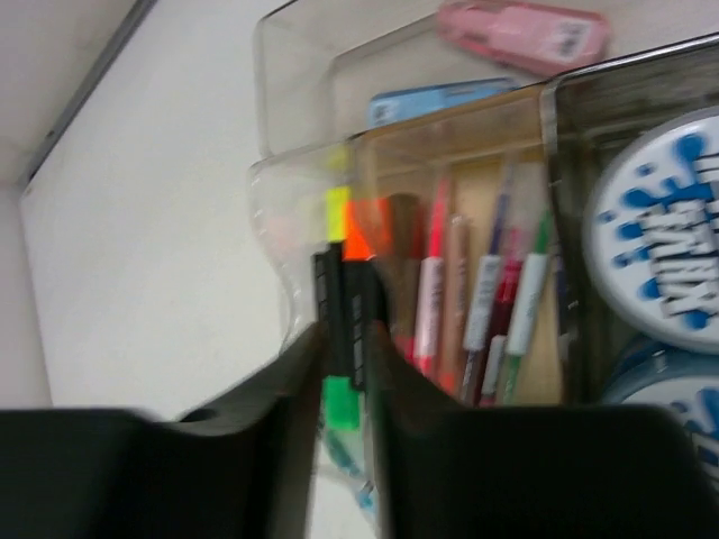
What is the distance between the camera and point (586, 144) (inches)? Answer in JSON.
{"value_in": 8}
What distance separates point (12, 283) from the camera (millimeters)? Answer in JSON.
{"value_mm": 676}
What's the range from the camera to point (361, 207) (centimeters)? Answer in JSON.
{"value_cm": 19}
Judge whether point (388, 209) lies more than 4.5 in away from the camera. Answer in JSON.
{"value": true}
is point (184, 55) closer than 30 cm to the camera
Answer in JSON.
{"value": false}
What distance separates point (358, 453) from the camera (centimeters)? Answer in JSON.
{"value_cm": 29}
